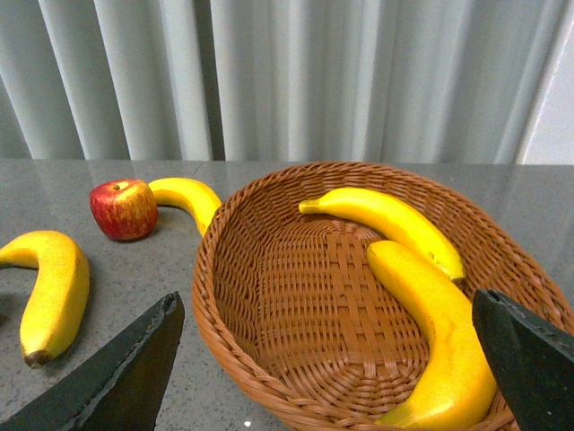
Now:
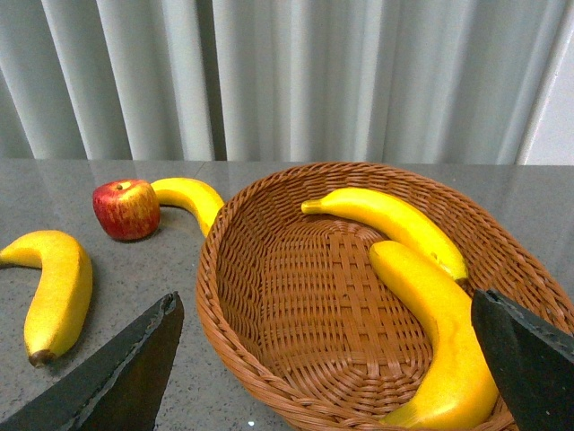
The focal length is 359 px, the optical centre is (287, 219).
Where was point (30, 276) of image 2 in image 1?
[27, 276]
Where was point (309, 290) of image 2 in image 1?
[307, 290]
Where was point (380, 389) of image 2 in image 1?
[377, 389]
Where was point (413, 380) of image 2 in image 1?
[409, 380]
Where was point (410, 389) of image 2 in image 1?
[406, 389]
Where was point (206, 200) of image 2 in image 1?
[204, 200]
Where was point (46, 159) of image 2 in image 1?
[43, 159]
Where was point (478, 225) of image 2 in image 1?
[475, 225]
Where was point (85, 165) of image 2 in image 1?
[83, 165]
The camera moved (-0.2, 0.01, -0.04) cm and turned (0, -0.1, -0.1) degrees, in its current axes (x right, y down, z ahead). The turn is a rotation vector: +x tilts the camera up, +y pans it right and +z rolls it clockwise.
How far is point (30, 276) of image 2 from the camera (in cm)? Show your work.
Same point in image 1: (27, 276)
Lens distortion: small
With the camera's turn undone = (27, 276) rotated by (0, 0.1, 0.1) degrees = (28, 275)
Disparity in x = 28 - 30 = -2 px, too small to triangulate
Depth by eye: about 35.8 cm
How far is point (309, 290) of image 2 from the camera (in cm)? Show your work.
Same point in image 1: (307, 290)
Lens distortion: small
With the camera's turn undone = (307, 290) rotated by (0, 0.1, 0.1) degrees = (308, 290)
Disparity in x = 308 - 309 = -1 px, too small to triangulate
Depth by eye: about 32.4 cm
